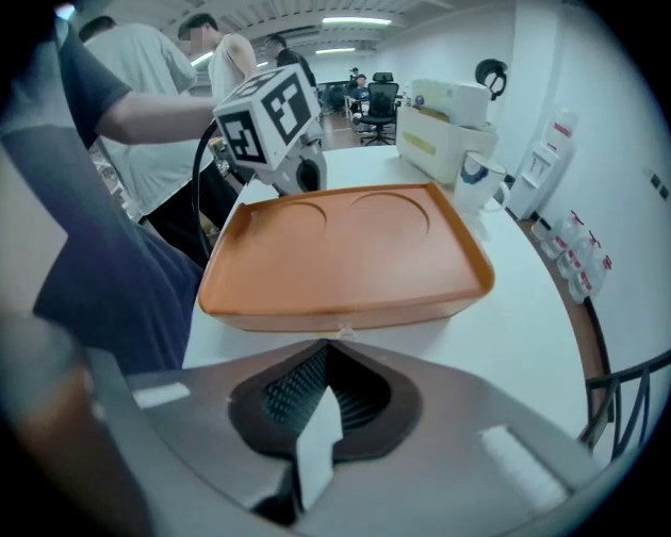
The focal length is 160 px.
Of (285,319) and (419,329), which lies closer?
(285,319)

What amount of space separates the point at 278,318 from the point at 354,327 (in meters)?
0.074

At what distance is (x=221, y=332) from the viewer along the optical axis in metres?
0.174

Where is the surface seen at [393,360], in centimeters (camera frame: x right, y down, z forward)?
(3.0, 4.8, 7.5)

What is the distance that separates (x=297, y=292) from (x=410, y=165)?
41.1 centimetres

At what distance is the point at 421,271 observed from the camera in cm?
11.6

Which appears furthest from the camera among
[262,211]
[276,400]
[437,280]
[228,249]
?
[262,211]

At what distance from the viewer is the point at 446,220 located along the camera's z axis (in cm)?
13.8

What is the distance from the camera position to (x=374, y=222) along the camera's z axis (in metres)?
0.149

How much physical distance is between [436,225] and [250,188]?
413 millimetres

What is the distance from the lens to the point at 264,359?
0.244 ft

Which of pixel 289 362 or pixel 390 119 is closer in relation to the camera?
pixel 289 362

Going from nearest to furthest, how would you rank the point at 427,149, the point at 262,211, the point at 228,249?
the point at 228,249, the point at 262,211, the point at 427,149

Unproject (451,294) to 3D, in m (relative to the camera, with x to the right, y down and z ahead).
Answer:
(0.085, 0.020, 0.104)

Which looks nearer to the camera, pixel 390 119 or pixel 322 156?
pixel 322 156

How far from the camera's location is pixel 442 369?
6.2 centimetres

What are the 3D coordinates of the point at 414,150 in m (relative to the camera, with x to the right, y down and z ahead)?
(0.177, -0.260, 0.287)

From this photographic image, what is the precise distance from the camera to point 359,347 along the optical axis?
92mm

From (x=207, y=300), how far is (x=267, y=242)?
0.253 feet

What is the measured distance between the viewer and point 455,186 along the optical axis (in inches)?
9.45

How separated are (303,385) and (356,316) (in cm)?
6.0

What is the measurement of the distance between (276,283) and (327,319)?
0.161 feet

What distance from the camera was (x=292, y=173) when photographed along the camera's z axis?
0.175 m
